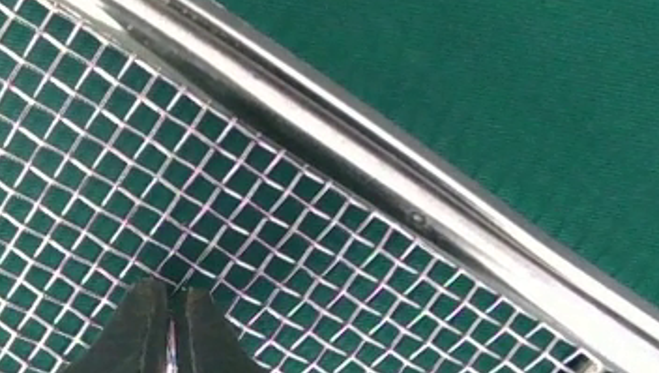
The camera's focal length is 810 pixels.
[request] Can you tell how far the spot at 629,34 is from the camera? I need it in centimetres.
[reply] Roughly 14.8 centimetres from the viewpoint.
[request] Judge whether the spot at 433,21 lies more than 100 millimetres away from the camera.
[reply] Yes
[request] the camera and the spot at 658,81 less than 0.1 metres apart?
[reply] No
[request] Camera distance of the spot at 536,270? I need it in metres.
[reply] The depth is 0.082 metres.
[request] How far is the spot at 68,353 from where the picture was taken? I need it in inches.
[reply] The depth is 5.9 inches.
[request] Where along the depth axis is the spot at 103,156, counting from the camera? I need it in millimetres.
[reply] The spot at 103,156 sits about 137 millimetres away.
